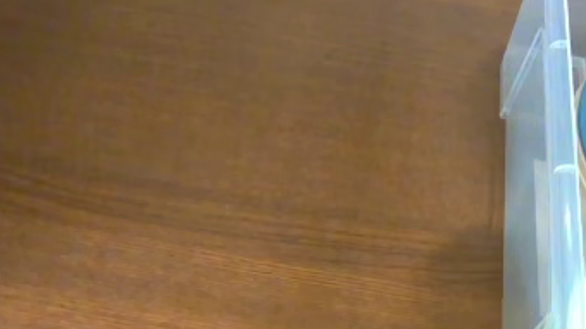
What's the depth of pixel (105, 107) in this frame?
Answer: Around 17.0 inches.
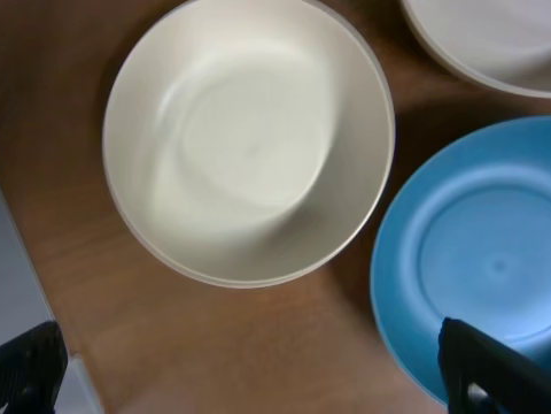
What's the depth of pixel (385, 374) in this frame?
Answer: Around 11.9 inches.
